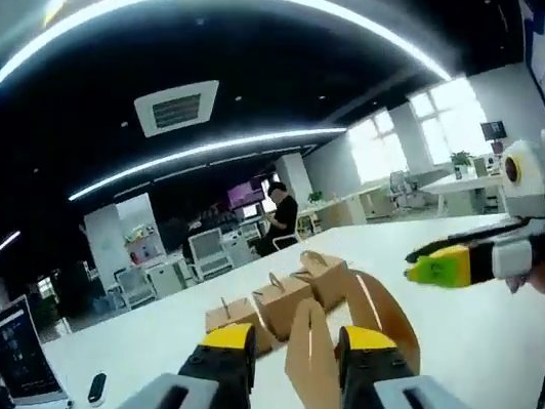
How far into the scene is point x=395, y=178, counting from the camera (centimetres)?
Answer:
around 413 cm
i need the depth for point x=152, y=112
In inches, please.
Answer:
around 80 in
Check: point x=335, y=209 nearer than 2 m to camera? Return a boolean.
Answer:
false
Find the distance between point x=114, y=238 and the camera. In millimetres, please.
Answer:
around 4019 mm
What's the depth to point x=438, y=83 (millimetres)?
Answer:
around 2920 mm
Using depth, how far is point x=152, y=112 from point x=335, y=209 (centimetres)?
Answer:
around 374 cm
